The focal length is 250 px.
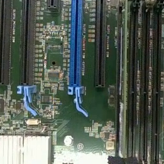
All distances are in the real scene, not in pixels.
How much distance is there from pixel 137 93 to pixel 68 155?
0.259 feet

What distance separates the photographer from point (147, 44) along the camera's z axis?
0.678ft

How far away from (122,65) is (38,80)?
7.3 cm

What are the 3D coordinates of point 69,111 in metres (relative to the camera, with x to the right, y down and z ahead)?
(-0.010, 0.025, 0.216)

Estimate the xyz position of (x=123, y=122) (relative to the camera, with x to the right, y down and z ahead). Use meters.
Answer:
(0.035, 0.034, 0.204)

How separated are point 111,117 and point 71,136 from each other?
3.8cm

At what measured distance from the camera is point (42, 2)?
8.54 inches

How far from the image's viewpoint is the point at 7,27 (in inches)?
8.59

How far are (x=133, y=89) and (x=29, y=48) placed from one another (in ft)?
0.31

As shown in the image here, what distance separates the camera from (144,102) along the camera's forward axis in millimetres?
209

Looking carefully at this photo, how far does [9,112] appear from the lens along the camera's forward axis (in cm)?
22.1

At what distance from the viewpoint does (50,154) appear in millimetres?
216

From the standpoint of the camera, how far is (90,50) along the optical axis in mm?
214

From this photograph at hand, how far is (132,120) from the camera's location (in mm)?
211
